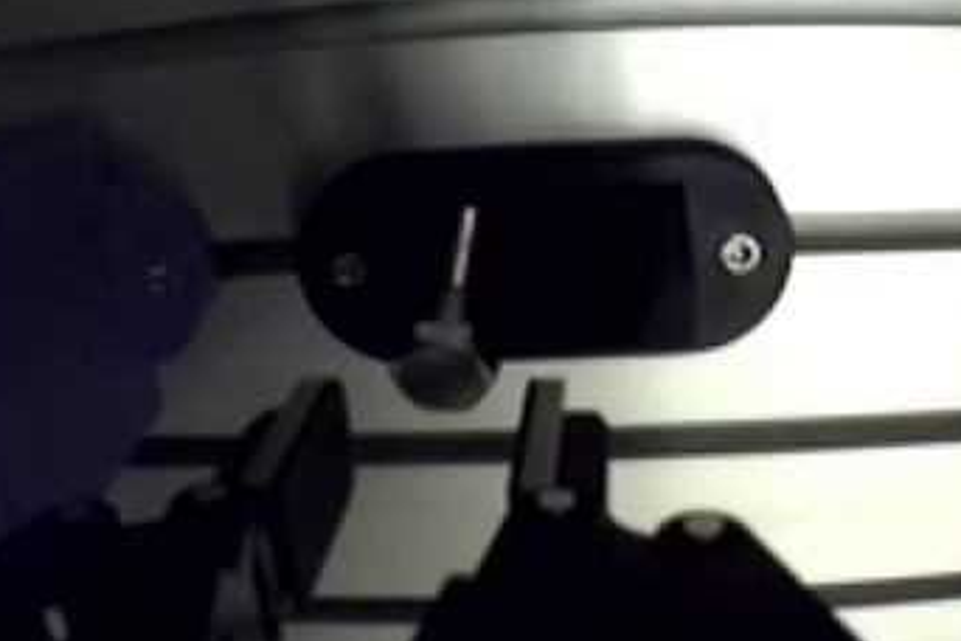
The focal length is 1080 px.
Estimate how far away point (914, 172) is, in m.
0.223
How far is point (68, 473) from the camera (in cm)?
19.4
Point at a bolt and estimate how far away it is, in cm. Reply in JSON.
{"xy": [740, 251], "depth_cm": 21.9}
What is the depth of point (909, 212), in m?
0.234
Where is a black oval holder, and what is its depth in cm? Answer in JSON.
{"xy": [633, 237], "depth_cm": 21.5}
